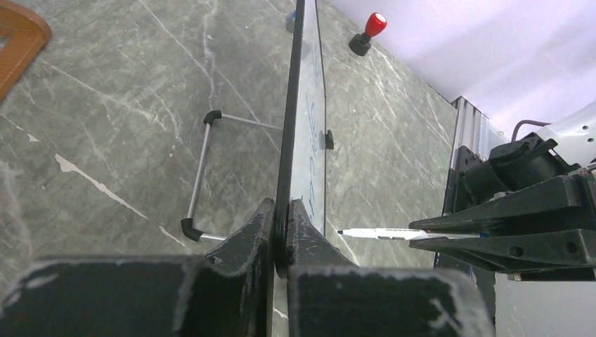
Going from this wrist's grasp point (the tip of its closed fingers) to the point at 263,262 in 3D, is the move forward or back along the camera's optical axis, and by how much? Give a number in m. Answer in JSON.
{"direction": "back", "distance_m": 0.073}

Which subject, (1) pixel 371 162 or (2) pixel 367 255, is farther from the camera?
(1) pixel 371 162

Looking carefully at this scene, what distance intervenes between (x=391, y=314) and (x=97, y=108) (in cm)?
36.4

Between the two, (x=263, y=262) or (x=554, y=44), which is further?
(x=554, y=44)

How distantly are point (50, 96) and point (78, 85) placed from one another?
28 mm

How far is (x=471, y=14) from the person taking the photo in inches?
24.34

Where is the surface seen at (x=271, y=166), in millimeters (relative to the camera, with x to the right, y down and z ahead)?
(-32, -5, 379)

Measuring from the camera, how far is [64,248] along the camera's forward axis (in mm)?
245

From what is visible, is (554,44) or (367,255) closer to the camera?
(367,255)

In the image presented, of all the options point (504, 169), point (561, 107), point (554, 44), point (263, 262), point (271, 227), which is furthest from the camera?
point (561, 107)

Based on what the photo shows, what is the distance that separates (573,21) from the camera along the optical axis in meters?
0.564

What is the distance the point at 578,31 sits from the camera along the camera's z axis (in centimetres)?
57.1

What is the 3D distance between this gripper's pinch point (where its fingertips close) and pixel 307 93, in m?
0.093

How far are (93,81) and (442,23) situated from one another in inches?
26.16

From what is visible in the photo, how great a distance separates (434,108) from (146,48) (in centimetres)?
55.5

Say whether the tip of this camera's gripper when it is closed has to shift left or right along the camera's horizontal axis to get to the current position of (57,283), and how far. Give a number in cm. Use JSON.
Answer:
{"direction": "left", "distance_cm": 2.0}

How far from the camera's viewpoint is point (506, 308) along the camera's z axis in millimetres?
448

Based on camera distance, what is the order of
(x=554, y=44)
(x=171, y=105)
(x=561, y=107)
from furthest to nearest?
(x=561, y=107), (x=554, y=44), (x=171, y=105)

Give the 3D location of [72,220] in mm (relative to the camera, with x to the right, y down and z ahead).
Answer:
(-192, 43, 256)

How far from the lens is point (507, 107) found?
711 millimetres

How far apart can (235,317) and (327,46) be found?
58.0 centimetres

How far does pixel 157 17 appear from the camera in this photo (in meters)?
0.408

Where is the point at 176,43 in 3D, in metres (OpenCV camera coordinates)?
(-0.161, -0.169, 0.402)

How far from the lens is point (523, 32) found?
60.4 centimetres

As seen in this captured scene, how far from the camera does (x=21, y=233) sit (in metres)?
0.237

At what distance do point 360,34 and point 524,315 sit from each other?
0.558 metres

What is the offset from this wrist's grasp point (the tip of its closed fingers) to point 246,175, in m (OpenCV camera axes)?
(-0.053, -0.012, 0.207)
